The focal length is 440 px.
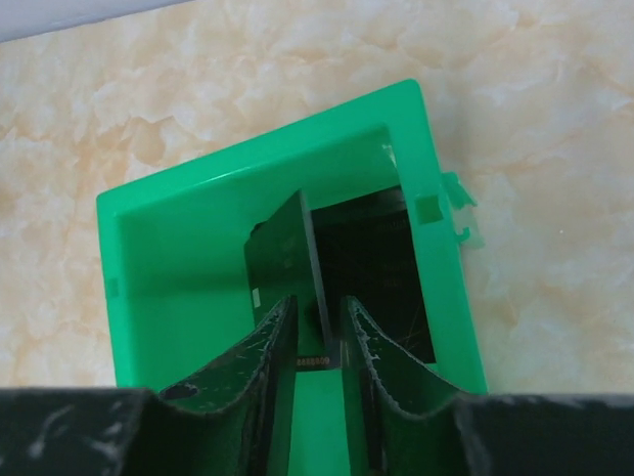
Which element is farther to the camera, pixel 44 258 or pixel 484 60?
pixel 44 258

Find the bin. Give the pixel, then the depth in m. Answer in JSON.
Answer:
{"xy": [116, 250], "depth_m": 0.155}

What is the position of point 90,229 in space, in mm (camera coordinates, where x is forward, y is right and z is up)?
(276, -140, 5)

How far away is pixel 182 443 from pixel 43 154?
32.3 cm

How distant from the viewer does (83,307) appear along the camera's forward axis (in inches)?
10.79

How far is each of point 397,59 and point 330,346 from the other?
0.425 feet

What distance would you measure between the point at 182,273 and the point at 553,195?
147 mm

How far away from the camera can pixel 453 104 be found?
0.186 m

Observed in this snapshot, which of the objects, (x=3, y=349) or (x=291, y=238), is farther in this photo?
(x=3, y=349)

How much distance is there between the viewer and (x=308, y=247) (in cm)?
16.2

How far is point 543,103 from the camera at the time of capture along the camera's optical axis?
0.171m

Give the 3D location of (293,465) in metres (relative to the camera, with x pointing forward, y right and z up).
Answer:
(0.200, -0.010, -0.104)

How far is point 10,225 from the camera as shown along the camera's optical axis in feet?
1.018

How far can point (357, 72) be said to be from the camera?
206 millimetres

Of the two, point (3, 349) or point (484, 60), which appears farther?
point (3, 349)

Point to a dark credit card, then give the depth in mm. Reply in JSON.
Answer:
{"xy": [277, 250], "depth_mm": 178}

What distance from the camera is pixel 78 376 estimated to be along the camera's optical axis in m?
0.272

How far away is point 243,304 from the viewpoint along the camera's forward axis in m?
0.198

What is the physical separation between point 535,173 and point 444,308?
9.4 cm
